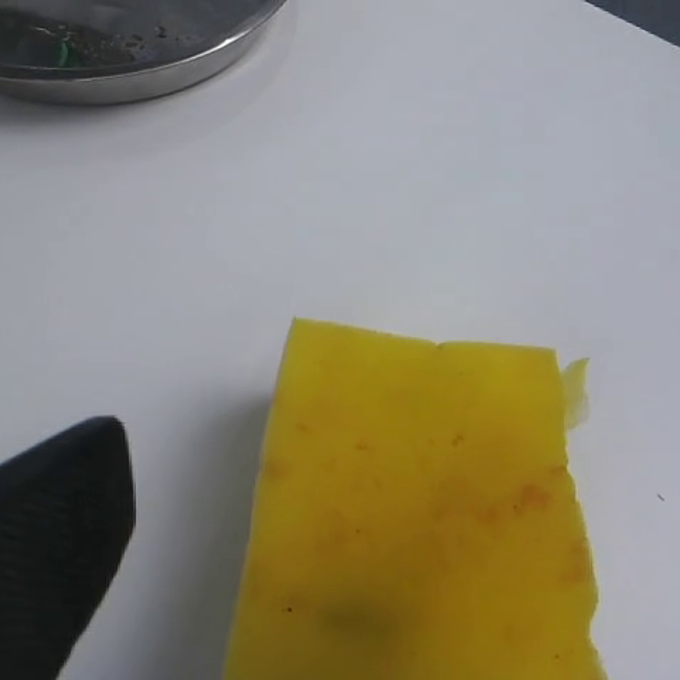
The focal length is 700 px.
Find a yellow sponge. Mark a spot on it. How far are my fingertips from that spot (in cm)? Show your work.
Where the fingertips would meet: pixel (417, 507), depth ≈ 12.0 cm
Yellow sponge: pixel (420, 546), depth ≈ 21.0 cm
Ahead = object depth - fingertip depth = 21.0 - 12.0 = 9.0 cm
Right of the fingertips ≈ 0.2 cm
Down from the fingertips ≈ 3.6 cm
Total distance = sqrt(ahead^2 + right^2 + down^2) = sqrt(9.0^2 + 0.2^2 + 3.6^2) = 9.7 cm
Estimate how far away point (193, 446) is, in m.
0.280
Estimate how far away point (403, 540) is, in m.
0.210
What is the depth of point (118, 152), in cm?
35.2
